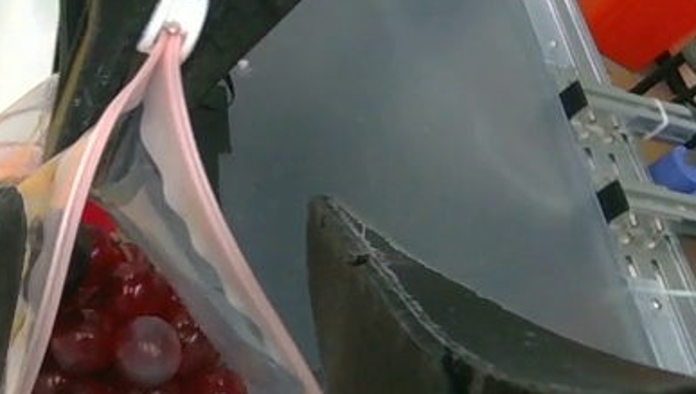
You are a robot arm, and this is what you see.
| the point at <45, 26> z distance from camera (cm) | 55.8 |
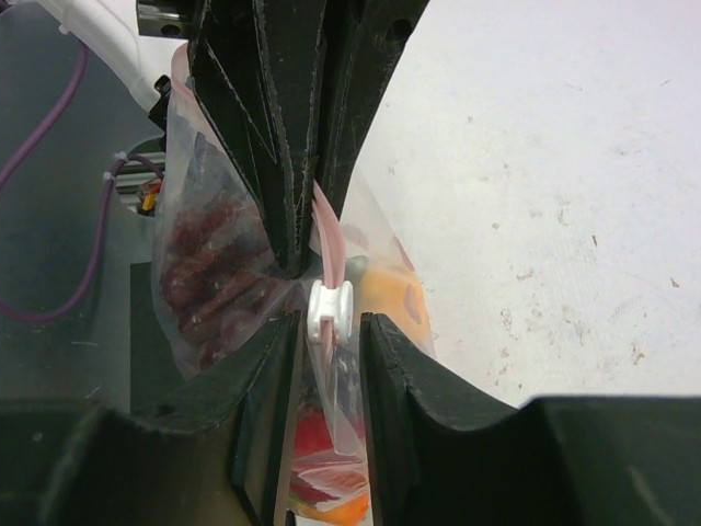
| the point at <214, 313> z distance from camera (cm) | 22.4 |
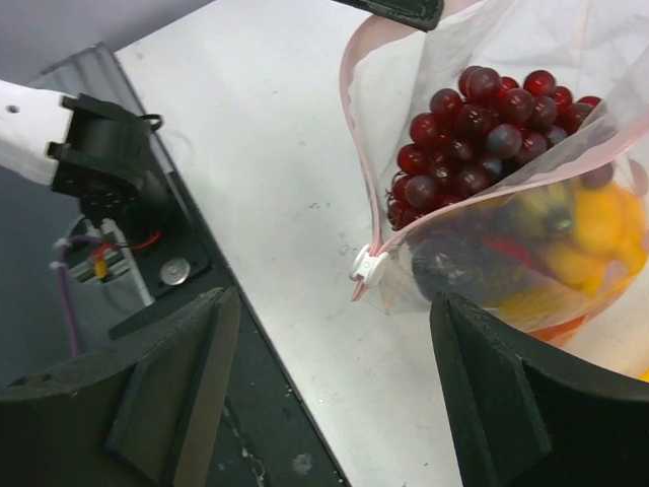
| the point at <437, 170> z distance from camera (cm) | 26.3 |
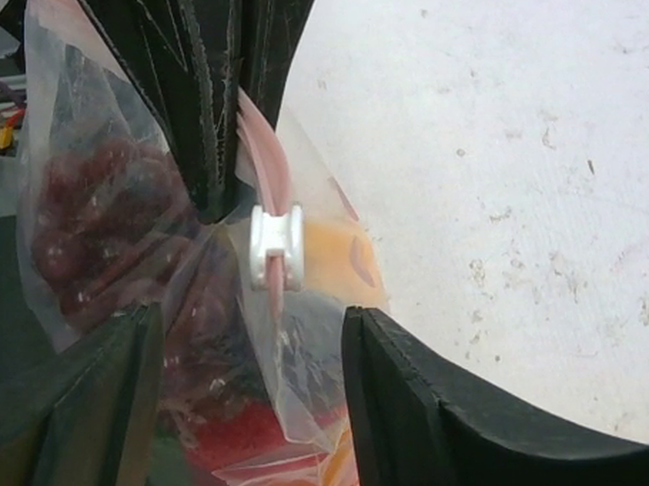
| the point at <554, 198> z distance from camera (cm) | 51.7 |
